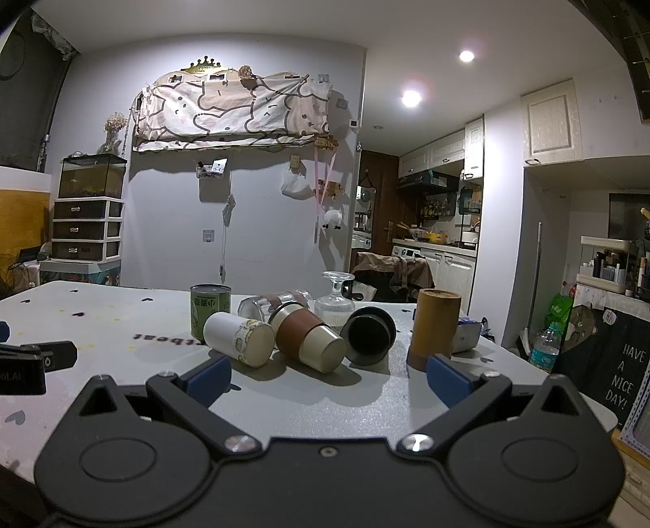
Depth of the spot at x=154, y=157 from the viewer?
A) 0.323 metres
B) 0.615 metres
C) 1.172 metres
C
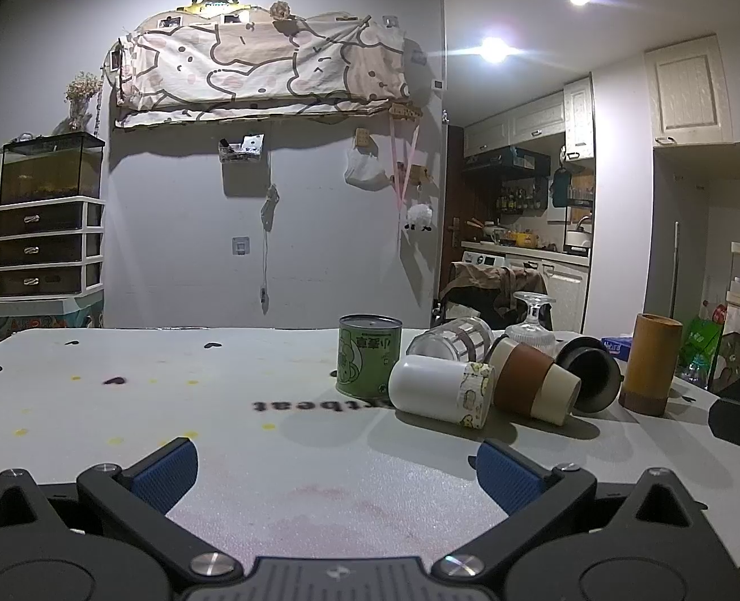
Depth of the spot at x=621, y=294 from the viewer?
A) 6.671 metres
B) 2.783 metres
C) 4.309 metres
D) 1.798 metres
D
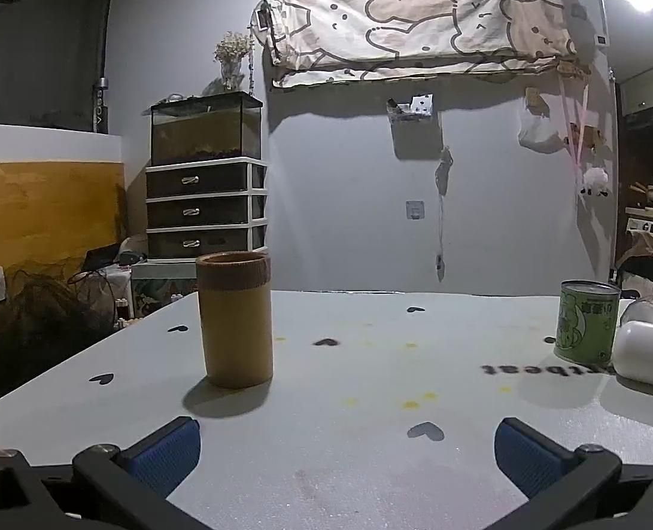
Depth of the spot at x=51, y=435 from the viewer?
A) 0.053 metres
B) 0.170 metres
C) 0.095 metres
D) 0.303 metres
D
